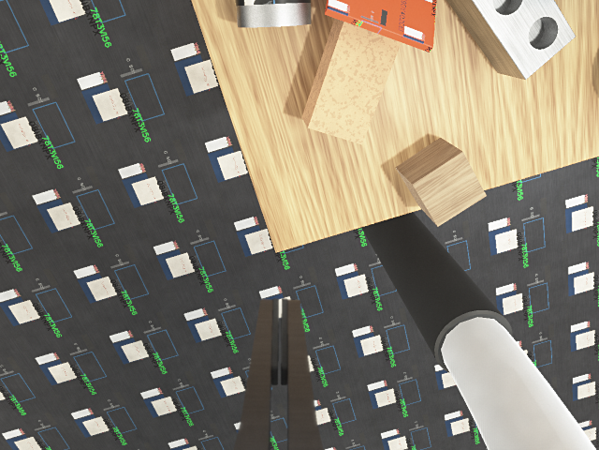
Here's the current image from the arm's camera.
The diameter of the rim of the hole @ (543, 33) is 24 mm.
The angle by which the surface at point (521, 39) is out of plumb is 90°.
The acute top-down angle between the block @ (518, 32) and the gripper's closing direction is 46°.
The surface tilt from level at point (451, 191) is 0°.
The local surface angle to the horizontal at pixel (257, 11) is 28°.
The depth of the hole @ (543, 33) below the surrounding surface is 19 mm.
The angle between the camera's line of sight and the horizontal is 65°.
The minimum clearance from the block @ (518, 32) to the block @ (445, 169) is 74 mm.
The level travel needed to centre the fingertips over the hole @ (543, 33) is 238 mm.
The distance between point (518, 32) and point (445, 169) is 118 mm.
